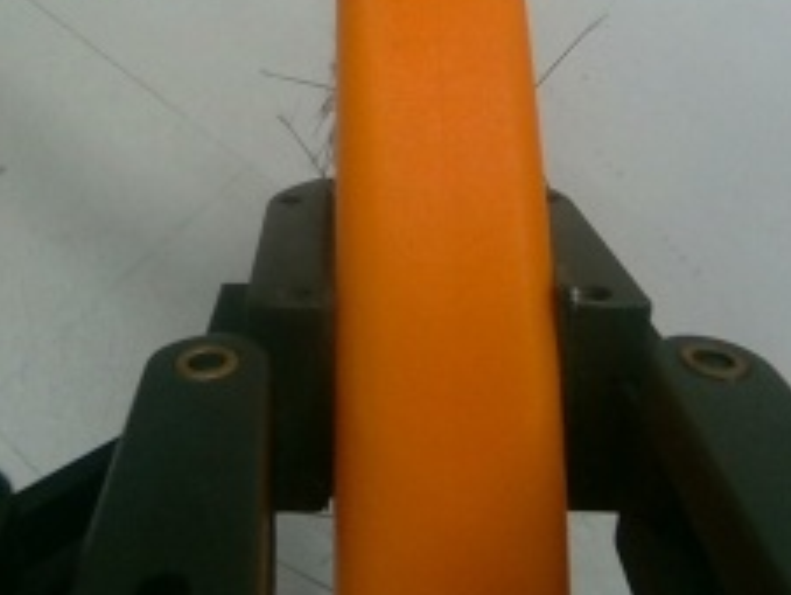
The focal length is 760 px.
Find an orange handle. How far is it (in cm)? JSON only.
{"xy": [453, 540], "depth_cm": 6.9}
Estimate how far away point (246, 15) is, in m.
0.248
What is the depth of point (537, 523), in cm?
7.0
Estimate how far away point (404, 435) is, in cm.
7.3
